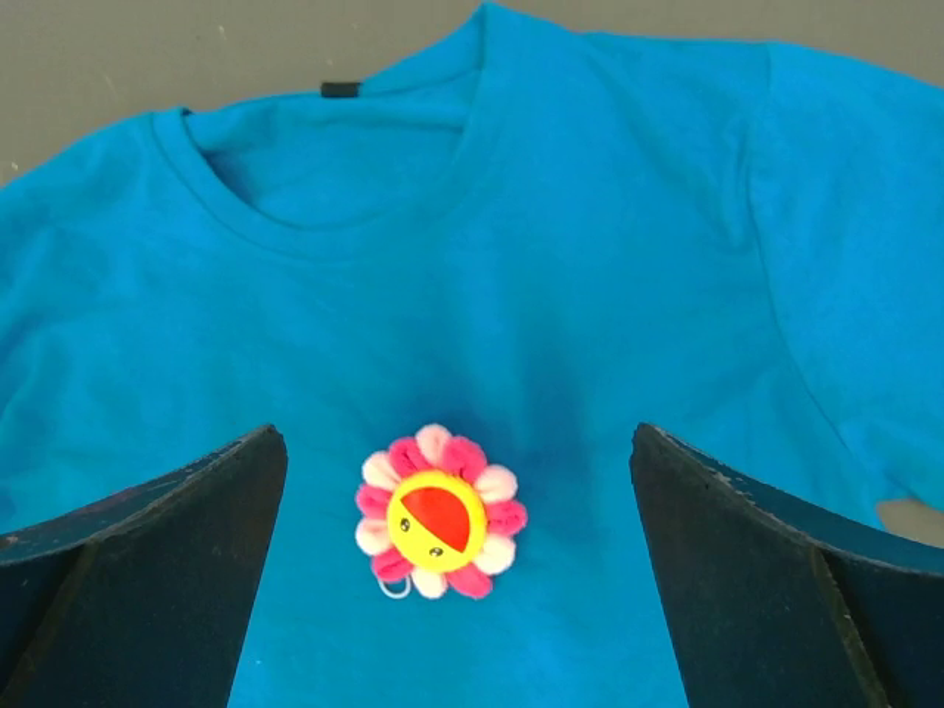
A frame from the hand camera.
Q: Check whether the collar at column 332, row 177 lies right of the TCP. Return JSON.
A: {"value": false}
Q: Along the approach vector, what's the offset from the TCP to the brooch at column 437, row 512 (inches)? Return JSON.
A: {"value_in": 0.7}
Q: How far apart sideways are the gripper tips and the brooch at column 437, row 512, and in what direction (inches)? Return JSON. Use signs: + is right.
A: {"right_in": -0.4}
